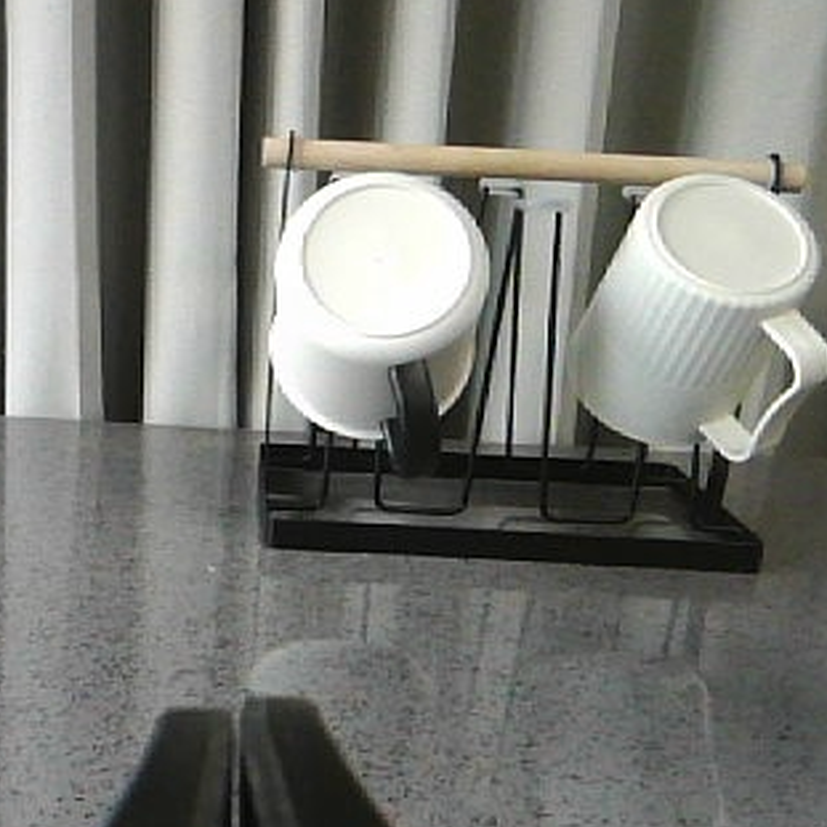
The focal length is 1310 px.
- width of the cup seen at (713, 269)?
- Roughly 9.6 centimetres
